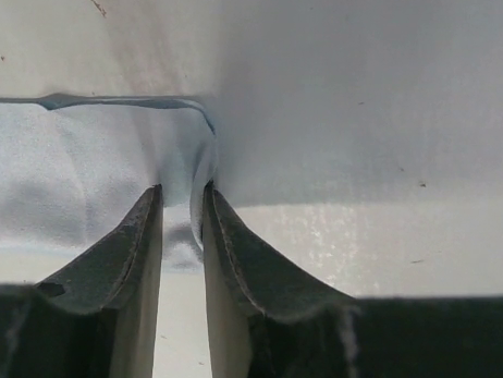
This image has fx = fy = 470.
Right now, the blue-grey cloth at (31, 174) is 6 centimetres from the gripper tips.
